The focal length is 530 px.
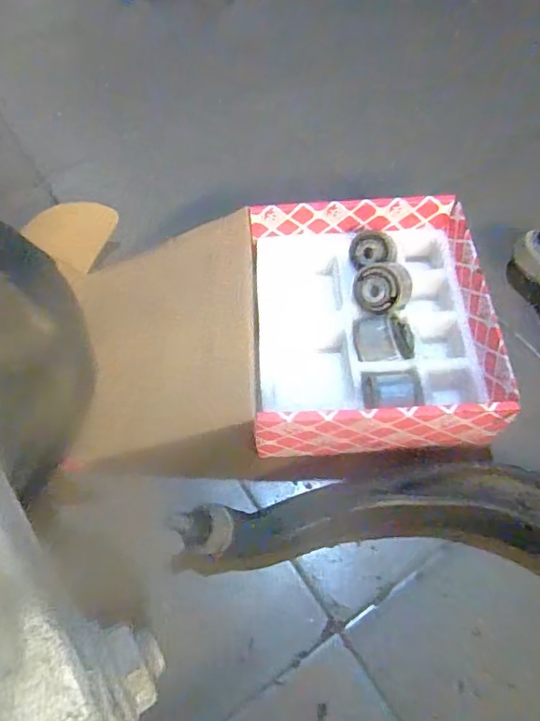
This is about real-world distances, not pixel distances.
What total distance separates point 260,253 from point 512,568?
1.283ft

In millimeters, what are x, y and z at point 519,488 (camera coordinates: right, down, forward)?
(217, 112, 462)

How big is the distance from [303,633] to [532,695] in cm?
18.3

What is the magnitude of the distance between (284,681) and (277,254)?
40.6 centimetres

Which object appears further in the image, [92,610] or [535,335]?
[535,335]

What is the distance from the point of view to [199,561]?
1.536ft

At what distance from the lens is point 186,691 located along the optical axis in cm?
42.0

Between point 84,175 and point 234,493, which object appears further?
point 84,175

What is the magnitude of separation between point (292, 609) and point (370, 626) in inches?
2.59

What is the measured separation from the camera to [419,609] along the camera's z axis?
45.0cm

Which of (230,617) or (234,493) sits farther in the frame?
(234,493)

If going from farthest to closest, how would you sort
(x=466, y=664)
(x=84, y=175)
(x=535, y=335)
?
(x=84, y=175) → (x=535, y=335) → (x=466, y=664)

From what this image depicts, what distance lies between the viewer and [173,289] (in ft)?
1.864

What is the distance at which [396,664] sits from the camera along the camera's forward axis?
1.407 ft

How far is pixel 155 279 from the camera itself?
57.2 centimetres

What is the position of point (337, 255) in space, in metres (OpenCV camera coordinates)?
(0.074, -0.115, 0.582)

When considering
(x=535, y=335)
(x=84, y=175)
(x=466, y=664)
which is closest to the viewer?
(x=466, y=664)

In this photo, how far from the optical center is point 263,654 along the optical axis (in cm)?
43.7

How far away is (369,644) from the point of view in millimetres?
436

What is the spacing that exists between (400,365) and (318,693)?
0.284m

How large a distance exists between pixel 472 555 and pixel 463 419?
0.128 m

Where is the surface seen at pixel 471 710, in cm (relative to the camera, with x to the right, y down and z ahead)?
(15.6, 27.1, 41.1)

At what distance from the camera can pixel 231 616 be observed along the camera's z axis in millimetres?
451
